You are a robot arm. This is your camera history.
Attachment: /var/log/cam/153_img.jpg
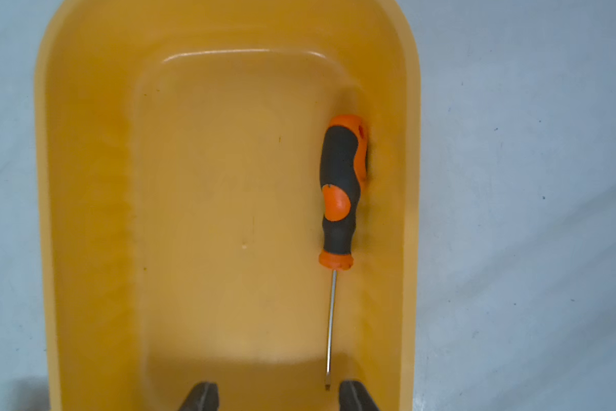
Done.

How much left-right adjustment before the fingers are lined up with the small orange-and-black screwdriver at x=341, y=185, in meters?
right 0.030
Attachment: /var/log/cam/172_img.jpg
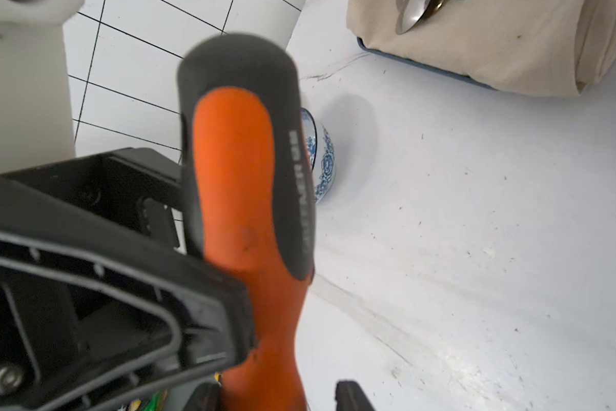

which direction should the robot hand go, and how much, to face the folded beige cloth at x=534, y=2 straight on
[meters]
right 0.162 / up 0.098
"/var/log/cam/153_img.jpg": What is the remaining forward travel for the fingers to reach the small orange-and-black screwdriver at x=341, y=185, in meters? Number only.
0.099
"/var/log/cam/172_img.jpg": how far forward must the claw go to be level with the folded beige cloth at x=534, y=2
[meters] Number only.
0.189
